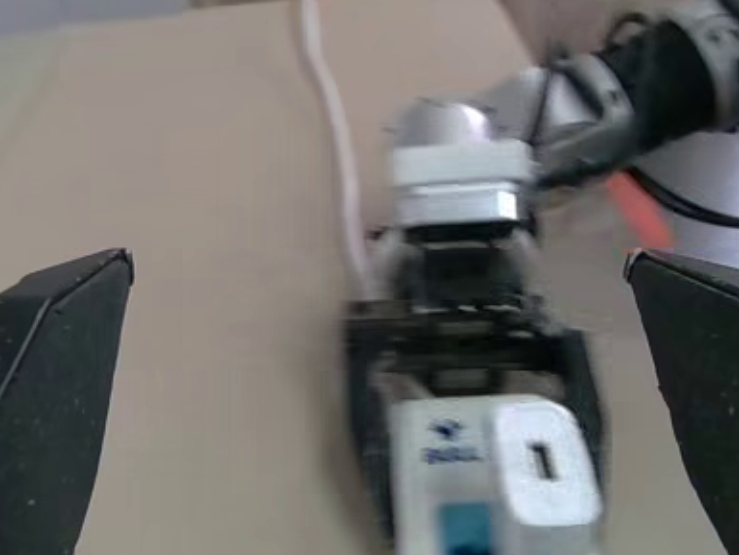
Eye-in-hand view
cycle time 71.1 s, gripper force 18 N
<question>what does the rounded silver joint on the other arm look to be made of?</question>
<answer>metal</answer>
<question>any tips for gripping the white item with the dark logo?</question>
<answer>grip gently, don't crush it</answer>
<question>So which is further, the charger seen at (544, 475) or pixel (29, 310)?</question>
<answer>Looking at the charger seen at (544, 475) and pixel (29, 310), the one further back is the charger seen at (544, 475).</answer>
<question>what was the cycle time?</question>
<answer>The cycle time was 71.1 s.</answer>
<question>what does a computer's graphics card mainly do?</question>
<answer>renders images for the display</answer>
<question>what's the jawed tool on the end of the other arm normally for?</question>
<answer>gripping and moving objects</answer>
